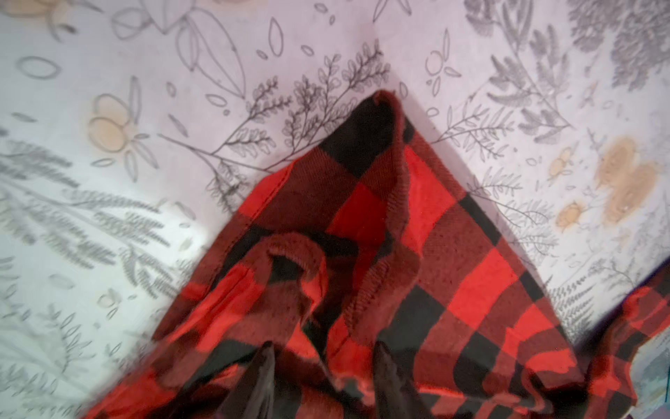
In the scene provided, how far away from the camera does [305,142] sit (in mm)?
96

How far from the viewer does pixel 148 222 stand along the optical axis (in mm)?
93

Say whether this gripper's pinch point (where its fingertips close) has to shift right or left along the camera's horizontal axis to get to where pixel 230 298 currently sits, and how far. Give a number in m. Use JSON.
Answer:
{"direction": "left", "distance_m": 0.040}

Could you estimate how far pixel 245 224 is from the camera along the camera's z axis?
0.100 metres

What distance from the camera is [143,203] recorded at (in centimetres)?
8.9

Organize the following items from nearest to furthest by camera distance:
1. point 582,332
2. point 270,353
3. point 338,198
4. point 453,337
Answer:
1. point 270,353
2. point 338,198
3. point 453,337
4. point 582,332

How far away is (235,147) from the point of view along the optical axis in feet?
0.295

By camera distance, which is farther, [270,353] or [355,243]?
[355,243]

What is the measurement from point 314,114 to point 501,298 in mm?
172

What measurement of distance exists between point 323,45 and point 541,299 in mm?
224

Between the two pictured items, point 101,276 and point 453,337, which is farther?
point 453,337

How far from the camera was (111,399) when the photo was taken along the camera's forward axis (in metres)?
0.115

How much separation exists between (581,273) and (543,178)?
0.120 m

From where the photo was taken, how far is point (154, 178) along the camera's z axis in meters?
0.087

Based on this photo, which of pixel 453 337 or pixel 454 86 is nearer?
pixel 454 86

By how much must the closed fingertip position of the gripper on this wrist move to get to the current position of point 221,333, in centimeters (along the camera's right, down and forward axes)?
(-4.7, -0.1, 1.2)

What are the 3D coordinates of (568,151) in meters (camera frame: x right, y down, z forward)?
(0.142, -0.036, 0.137)

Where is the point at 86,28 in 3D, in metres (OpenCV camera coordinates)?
(-0.069, -0.051, 0.068)

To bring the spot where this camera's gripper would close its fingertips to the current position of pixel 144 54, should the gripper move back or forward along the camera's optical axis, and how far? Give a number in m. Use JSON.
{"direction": "back", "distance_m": 0.021}

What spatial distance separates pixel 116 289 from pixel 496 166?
7.56 inches

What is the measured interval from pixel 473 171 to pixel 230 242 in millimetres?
126

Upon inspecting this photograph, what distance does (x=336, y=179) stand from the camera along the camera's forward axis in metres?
0.102

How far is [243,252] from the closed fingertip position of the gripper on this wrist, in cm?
5.2

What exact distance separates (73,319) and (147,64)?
10.4 cm

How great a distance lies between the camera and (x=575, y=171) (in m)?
0.145

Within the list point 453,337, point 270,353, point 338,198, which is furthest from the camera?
point 453,337

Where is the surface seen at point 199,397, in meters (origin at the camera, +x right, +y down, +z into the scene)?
(-0.069, 0.091, 0.126)
